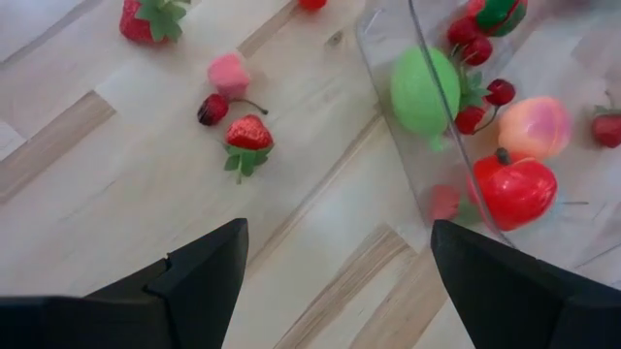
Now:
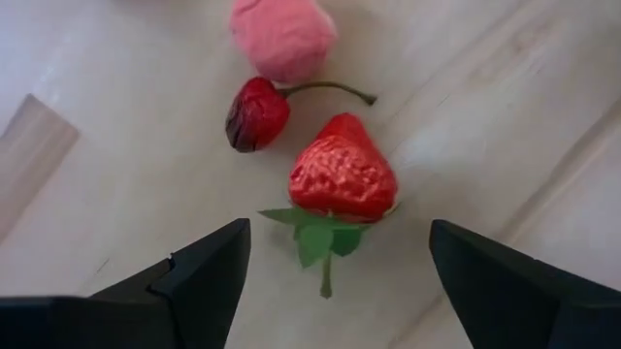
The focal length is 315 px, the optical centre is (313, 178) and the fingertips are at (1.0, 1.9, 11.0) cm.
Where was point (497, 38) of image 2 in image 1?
[319, 94]
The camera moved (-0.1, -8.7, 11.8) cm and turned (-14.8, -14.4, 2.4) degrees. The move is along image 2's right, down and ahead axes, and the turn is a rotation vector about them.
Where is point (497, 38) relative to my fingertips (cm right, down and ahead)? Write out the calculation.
Same point in image 1: (319, 94)
Lens distortion: small
Without the rotation = (319, 94) rotated by (14.8, 14.4, -2.4) degrees = (400, -10)
Disparity in x = 400 − 497 = -97 px
Pixels from centre = 400 − 313 = 87 px
Depth = (focal length × move right − pixels from centre × move ahead) ÷ disparity = (315 × (-0.1) − 87 × 11.8) ÷ (-97) = (-31.5 − 1026.6) ÷ (-97) = -1058.1 ÷ (-97) = 10.9 cm
Right of the camera = (x − centre x) × depth ÷ focal length = (497 − 313) × 10.9 ÷ 315 = 6.4 cm
Down from the camera = (y − centre y) × depth ÷ focal length = (38 − 178) × 10.9 ÷ 315 = -4.8 cm
Offset = (right, down, depth) − fingertips = (6.4, -4.8, 10.9) − (1.0, 1.9, 11.0) = (5.4, -6.7, -0.1) cm
Between the fingers? no
